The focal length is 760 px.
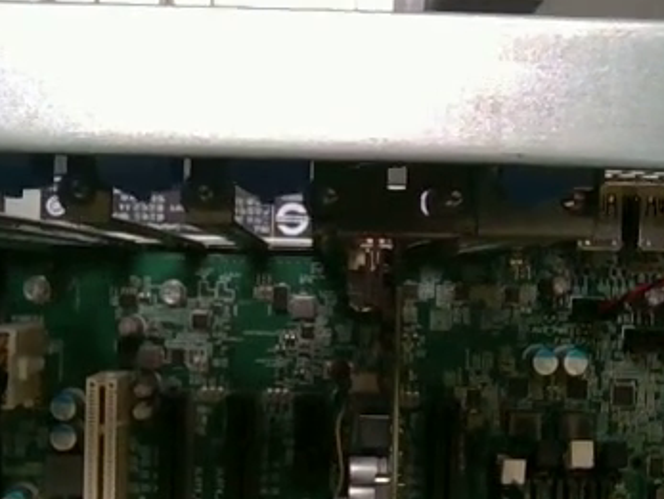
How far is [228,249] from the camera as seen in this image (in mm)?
233

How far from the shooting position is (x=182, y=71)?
8.4cm

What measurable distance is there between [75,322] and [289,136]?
167 mm

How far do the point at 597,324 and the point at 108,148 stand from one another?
0.618 feet

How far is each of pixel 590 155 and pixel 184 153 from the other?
0.149ft

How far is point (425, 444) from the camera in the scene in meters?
0.23

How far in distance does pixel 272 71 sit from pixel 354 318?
155mm

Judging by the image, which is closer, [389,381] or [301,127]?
[301,127]

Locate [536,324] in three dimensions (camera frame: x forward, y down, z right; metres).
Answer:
(0.234, 0.023, 0.064)

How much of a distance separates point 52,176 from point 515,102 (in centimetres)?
7.3

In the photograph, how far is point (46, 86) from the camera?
8.3 centimetres

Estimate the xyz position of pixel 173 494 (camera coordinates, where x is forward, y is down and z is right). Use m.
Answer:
(0.229, 0.076, -0.049)

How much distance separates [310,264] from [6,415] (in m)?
0.10

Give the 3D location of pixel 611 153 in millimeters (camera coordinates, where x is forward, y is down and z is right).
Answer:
(85, -11, 31)

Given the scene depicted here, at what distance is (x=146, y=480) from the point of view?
229 millimetres

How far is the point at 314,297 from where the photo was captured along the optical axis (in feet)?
0.77

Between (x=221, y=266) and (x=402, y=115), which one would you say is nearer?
(x=402, y=115)

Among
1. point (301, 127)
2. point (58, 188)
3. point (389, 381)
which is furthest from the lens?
point (389, 381)

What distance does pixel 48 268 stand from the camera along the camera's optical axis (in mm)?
230

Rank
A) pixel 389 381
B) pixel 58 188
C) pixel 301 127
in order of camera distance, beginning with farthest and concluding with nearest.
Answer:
pixel 389 381
pixel 58 188
pixel 301 127

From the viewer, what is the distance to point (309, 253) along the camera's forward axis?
0.23m

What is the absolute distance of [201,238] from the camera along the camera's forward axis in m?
0.20

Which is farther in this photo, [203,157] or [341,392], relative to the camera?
[341,392]
